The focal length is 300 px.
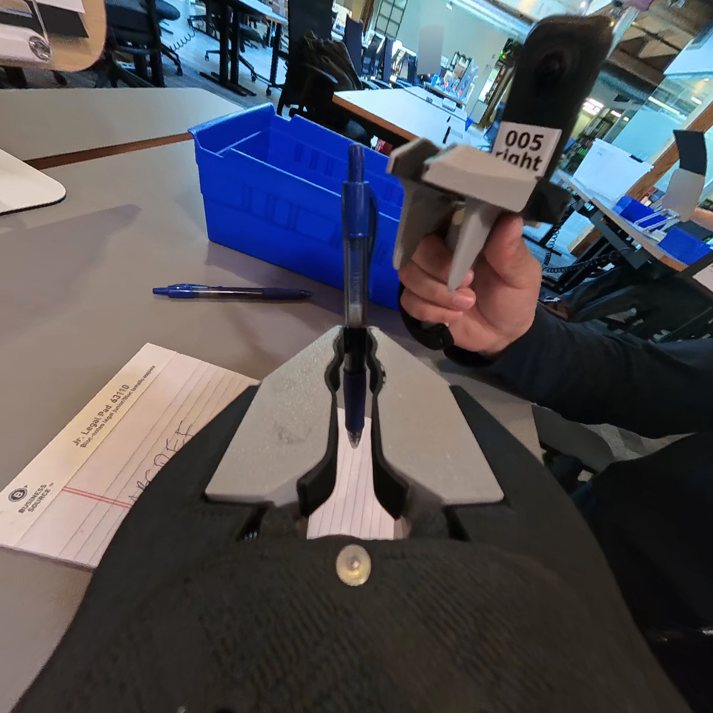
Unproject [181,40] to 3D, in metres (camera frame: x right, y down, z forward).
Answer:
(-2.144, -3.876, 3.671)

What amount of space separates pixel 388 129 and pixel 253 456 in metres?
1.833

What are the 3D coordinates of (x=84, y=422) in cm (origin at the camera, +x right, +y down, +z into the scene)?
(-16.1, 3.9, 17.7)

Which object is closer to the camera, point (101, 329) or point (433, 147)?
point (433, 147)

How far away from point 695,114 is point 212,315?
16.960 ft

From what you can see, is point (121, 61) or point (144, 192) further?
point (121, 61)

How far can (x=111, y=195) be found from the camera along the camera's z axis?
1.064 feet

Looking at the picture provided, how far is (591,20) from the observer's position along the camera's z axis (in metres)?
0.157

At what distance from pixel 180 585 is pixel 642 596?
419 mm

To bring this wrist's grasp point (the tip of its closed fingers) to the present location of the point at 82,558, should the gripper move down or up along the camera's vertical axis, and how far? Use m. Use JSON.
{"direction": "down", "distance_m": 0.109}

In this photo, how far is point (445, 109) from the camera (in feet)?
9.563

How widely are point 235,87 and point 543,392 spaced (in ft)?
15.523

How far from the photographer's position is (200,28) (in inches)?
171.04

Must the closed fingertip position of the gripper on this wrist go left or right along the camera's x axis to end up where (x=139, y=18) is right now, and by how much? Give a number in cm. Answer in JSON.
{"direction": "left", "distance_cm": 151.9}

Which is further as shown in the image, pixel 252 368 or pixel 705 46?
pixel 705 46

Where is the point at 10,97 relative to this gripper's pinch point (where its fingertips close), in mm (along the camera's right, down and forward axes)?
(-442, -316, 230)

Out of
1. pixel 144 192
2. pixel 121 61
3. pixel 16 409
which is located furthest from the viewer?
pixel 121 61

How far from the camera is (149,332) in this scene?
0.231m

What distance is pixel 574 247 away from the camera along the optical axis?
379.7cm

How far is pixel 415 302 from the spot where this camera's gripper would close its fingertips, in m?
0.091

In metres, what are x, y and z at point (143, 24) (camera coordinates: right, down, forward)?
(-1.524, -2.373, 2.137)

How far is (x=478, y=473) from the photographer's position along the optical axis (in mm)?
69

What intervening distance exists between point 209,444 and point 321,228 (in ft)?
0.876

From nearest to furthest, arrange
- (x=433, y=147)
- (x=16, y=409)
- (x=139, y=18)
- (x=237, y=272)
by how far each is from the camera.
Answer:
(x=433, y=147) → (x=16, y=409) → (x=237, y=272) → (x=139, y=18)

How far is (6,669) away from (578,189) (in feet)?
12.037

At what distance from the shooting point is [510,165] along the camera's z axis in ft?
0.407

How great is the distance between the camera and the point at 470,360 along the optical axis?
308 millimetres
